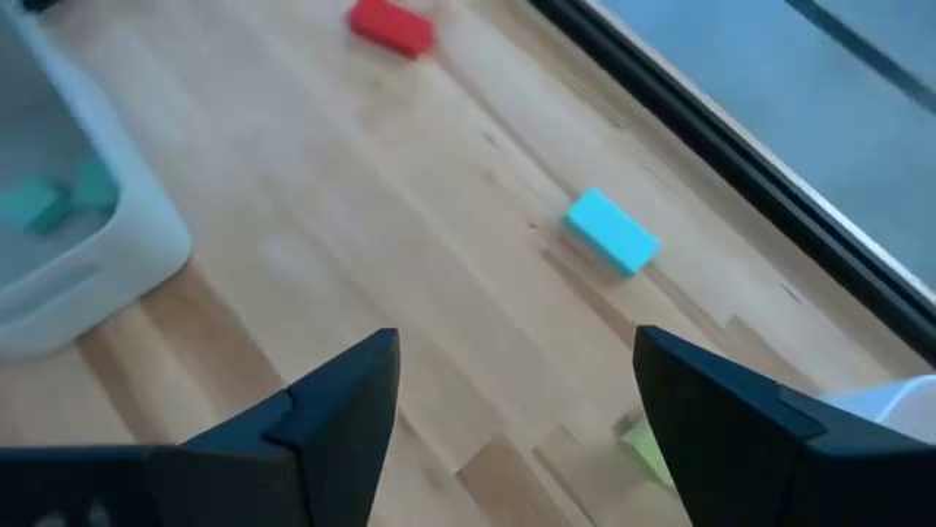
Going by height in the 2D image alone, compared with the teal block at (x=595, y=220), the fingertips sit lower.
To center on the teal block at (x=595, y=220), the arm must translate right.
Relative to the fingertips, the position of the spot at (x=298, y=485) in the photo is lower.
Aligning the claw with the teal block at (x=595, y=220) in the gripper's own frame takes 68 mm to the right and 29 mm down.
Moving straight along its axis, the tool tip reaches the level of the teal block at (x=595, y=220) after 212 mm.
